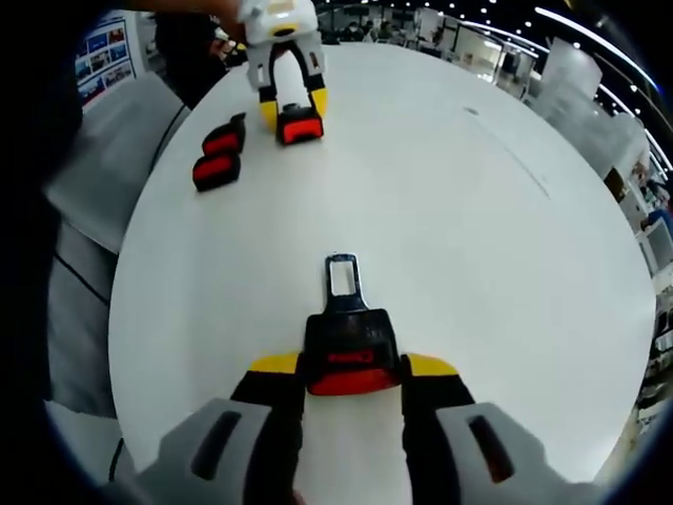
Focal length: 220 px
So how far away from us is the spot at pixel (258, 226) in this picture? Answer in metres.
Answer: 0.183
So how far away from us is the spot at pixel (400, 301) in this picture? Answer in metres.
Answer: 0.153
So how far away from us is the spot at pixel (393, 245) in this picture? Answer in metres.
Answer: 0.175
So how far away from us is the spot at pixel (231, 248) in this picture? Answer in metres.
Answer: 0.171
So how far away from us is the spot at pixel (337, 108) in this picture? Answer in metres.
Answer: 0.306
